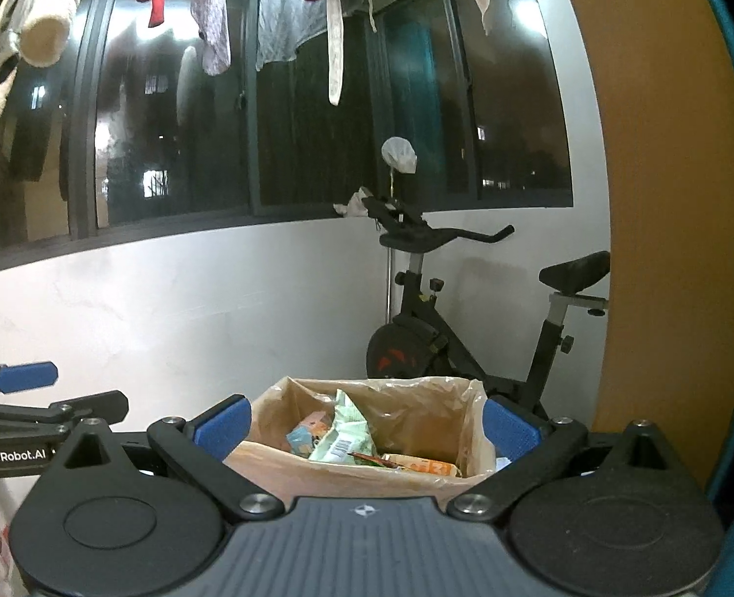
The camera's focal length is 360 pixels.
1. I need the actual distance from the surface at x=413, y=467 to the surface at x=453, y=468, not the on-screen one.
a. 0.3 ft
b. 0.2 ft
b
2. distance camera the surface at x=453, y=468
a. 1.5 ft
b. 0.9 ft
a
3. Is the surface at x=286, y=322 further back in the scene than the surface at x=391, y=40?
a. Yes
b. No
b
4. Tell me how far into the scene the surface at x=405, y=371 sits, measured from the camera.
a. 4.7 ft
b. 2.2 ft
a
